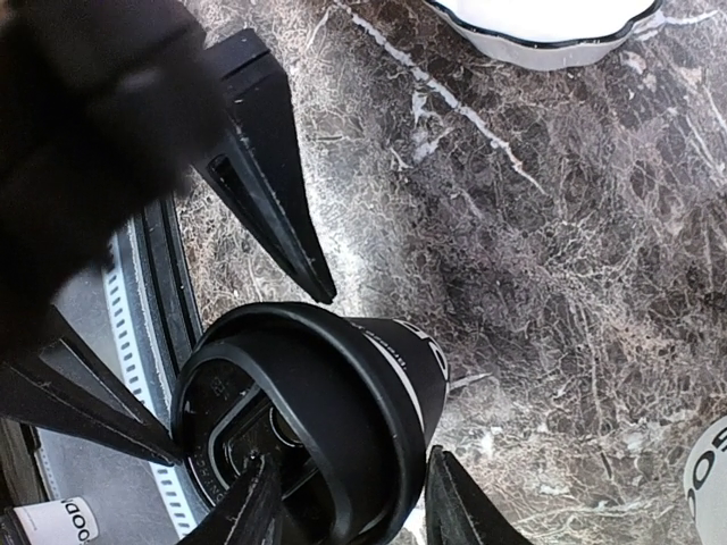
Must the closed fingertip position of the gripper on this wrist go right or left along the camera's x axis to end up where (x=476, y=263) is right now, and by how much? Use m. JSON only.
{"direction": "right", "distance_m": 0.063}

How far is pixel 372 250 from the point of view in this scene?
0.712 feet

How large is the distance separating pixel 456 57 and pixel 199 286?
235 millimetres

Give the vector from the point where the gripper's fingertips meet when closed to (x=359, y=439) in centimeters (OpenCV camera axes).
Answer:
(0.1, -1.3, -0.9)

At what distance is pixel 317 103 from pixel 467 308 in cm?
15.9

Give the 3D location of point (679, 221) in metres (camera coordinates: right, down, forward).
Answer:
(0.163, -0.026, 0.146)

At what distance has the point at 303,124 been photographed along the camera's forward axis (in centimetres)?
24.1

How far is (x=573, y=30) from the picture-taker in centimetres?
13.2

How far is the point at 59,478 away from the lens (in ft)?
1.335

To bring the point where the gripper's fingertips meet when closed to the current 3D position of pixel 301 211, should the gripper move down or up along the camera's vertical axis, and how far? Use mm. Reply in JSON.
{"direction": "up", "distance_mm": 70}

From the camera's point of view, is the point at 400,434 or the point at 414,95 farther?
the point at 414,95

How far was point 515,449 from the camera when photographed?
0.581 feet

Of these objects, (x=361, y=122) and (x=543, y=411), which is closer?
(x=543, y=411)

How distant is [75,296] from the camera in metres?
0.363

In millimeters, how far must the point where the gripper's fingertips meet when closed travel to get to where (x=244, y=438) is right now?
32

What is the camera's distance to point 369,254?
0.713ft

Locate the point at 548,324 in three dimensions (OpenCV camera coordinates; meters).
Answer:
(0.096, 0.025, 0.175)

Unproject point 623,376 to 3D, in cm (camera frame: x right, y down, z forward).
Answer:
(13.4, 5.1, 15.6)

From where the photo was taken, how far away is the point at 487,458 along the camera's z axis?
183mm

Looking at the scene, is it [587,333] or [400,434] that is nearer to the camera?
[400,434]

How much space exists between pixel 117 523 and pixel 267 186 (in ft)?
1.544

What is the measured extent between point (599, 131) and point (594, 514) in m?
0.205

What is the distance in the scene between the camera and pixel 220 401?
4.00 inches

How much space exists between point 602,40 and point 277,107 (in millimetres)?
147

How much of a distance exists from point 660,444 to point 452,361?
0.412ft
